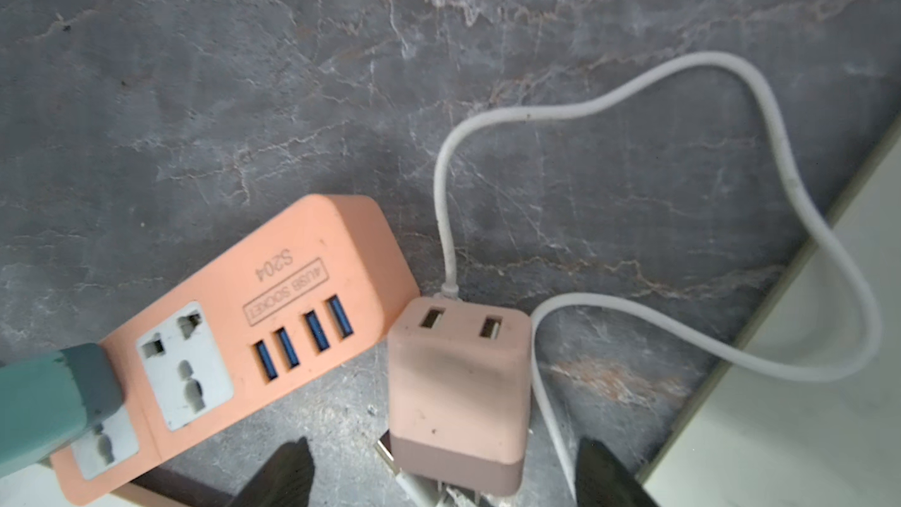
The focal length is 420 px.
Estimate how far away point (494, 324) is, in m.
0.129
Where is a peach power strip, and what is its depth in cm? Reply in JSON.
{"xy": [309, 288], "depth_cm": 13.5}
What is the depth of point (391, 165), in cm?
15.8
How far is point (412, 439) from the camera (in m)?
0.128
